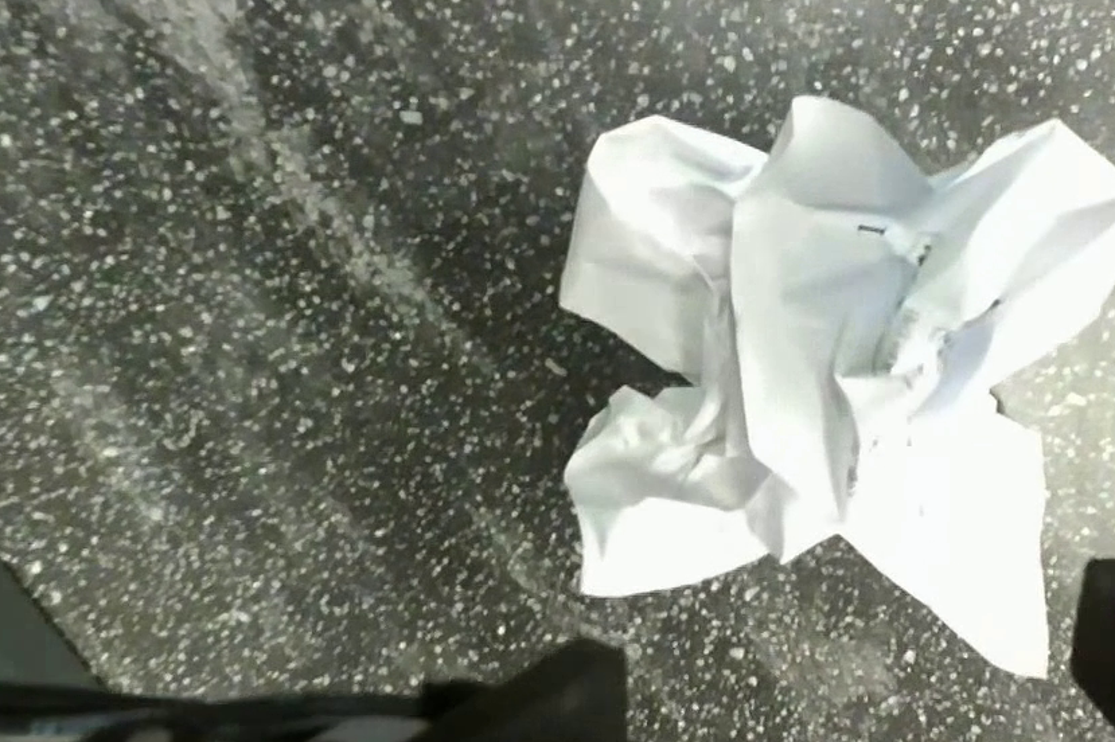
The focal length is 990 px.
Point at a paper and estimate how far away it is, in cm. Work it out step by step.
Location: (845, 282)
Opposite edges: (793, 556), (874, 121)
Apparent size = sqrt((874 - 793)^2 + (556 - 121)^2) = 442 px
Actual size: about 9.2 cm
Depth = focal length * actual size / apparent size = 990 * 9.2 / 442 = 20.6 cm
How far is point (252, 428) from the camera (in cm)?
28.2
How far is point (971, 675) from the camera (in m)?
0.300
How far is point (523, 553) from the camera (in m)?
0.292
